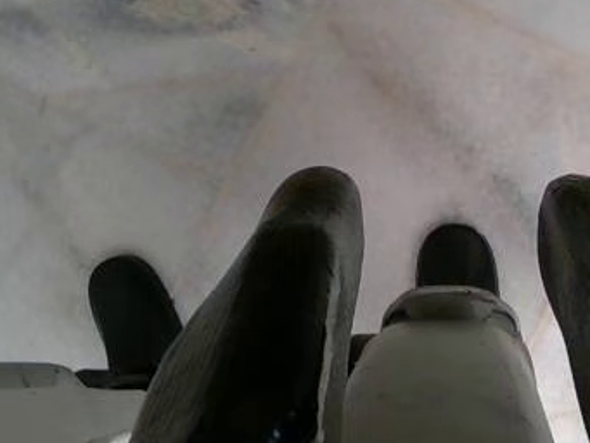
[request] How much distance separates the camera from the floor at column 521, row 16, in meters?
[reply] About 0.605 meters
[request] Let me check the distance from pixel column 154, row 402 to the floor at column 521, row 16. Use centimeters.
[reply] About 61.6 centimeters
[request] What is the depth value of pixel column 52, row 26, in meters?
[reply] About 0.721 meters
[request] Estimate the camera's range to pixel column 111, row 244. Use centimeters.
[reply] About 70.6 centimeters
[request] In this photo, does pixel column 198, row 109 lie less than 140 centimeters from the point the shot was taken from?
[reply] Yep
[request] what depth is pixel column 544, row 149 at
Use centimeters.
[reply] About 60.4 centimeters
